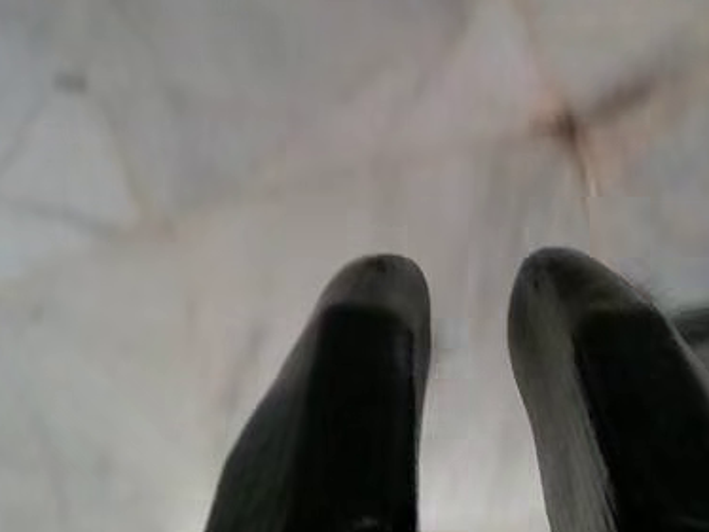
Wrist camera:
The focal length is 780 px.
The spot at (493, 46) has a depth from the camera of 63.7 cm.
Relative to the camera, the spot at (410, 178) sits at a depth of 65.4 cm.
Measured point to point, the spot at (493, 46) and the spot at (296, 231) are 23.3 cm apart.
The camera depth at the spot at (171, 320) is 71.6 cm.
The 3D distance between the spot at (662, 48) and the spot at (171, 320) comes to 48.7 cm.
The spot at (653, 275) lies at a distance from the spot at (410, 178) of about 21.5 cm.
From the lens, the spot at (653, 275) is about 60.4 cm away.
The depth of the spot at (662, 48) is 60.4 cm.
